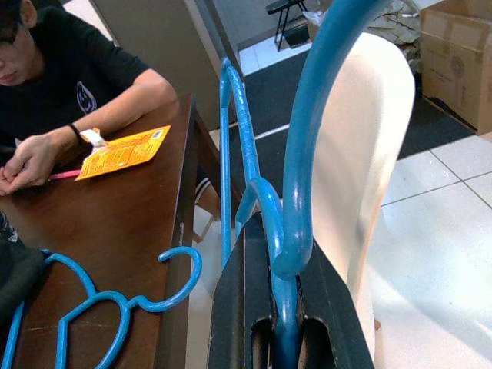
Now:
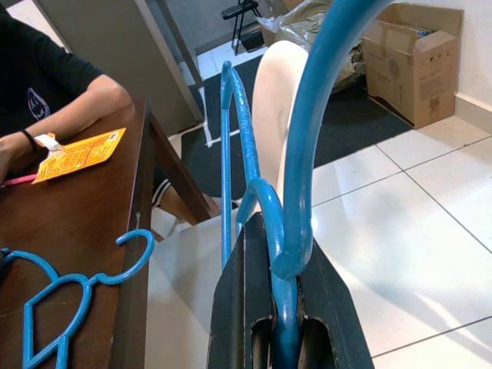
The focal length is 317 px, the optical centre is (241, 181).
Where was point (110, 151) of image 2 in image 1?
[153, 150]
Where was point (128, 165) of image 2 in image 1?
[172, 167]
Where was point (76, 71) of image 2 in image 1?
[124, 65]
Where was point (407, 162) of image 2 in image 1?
[466, 171]
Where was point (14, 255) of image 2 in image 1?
[54, 259]
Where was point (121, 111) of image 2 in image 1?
[165, 108]
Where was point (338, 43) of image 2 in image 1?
on the gripper
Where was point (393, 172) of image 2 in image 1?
[450, 182]
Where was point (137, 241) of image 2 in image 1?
[182, 260]
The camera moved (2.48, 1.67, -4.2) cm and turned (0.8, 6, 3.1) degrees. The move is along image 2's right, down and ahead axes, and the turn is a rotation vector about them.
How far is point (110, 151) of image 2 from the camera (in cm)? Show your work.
Match in image 1: (153, 150)
Lens distortion: small
Without the rotation = (153, 150) rotated by (-0.8, -6, -3.1) degrees = (115, 159)
Shift in y = 159 - 151 = 8 px, too small to triangulate
Estimated depth: about 52.1 cm
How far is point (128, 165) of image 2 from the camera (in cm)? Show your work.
Match in image 1: (172, 167)
Lens distortion: small
Without the rotation = (172, 167) rotated by (-0.8, -6, -3.1) degrees = (136, 176)
Shift in y = 176 - 165 = 11 px
Pixels from centre = 176 - 181 = -5 px
Depth = (focal length * move down - pixels from centre * move ahead) / shift = (317 * 1.67 - (-5) * (-4.2)) / 11 = (529.39 - 21) / 11 = 508.39 / 11 = 46.2 cm
